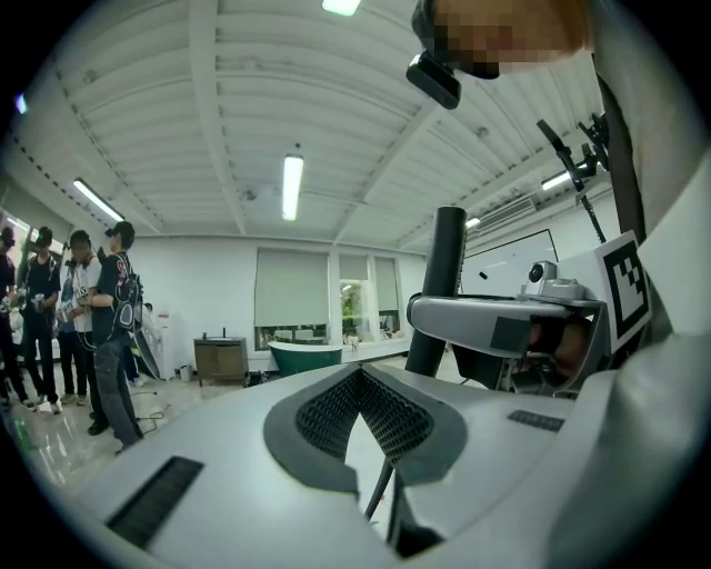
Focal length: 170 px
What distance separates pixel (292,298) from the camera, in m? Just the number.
3.332
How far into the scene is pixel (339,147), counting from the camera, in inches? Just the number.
61.2
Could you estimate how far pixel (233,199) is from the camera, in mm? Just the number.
1924
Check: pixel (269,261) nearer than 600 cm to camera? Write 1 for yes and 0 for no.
1
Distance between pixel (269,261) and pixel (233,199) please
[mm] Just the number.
1532
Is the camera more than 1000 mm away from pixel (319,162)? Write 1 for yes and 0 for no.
1
